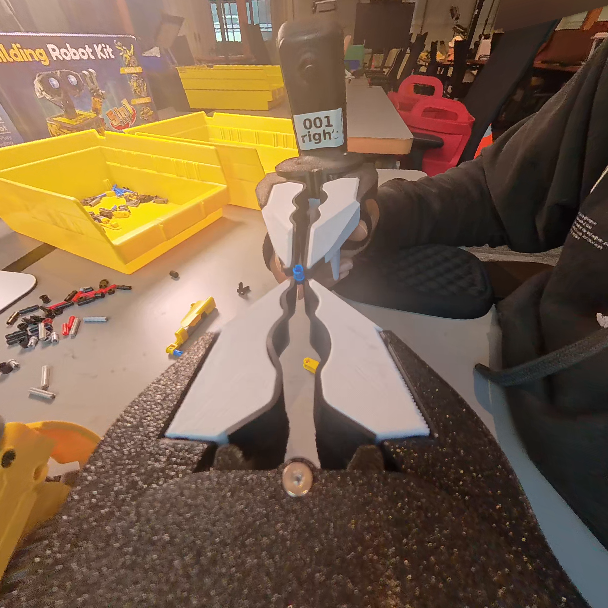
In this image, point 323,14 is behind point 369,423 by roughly 11.1 cm.
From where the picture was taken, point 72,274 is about 34.4 cm away.
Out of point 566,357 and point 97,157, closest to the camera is point 566,357.
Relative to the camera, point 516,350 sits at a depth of 23.6 cm.
